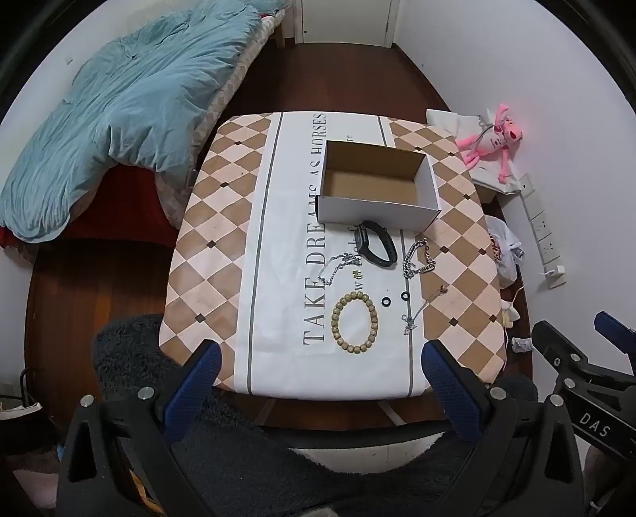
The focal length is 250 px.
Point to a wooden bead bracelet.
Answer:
[355,322]

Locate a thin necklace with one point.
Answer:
(423, 308)

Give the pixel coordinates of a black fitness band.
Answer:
[376,243]

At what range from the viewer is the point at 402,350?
12.64 inches

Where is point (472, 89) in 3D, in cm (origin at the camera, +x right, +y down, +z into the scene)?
(78.5, -92.7, 80.3)

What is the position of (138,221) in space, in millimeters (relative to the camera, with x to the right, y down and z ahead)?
(-517, -140, 545)

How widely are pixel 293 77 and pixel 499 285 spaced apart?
68.09 inches

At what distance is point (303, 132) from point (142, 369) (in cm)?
52.2

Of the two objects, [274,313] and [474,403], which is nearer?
[474,403]

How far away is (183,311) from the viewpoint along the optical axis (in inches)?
13.12

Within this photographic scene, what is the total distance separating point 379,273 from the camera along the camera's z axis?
359 mm

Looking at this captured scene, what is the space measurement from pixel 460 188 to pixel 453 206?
0.059 m

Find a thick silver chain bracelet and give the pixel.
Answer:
(419, 259)

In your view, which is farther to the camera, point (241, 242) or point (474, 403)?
point (241, 242)

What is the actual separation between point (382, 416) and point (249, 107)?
1638 mm

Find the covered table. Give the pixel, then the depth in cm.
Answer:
(223, 247), 37.0 cm

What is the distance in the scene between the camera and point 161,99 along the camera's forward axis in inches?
13.41

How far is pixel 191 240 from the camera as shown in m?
0.374

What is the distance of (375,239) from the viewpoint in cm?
37.7

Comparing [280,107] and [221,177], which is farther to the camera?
[280,107]

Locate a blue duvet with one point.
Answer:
(119, 111)

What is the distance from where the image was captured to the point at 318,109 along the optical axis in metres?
1.149

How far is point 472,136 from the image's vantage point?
30.25 inches
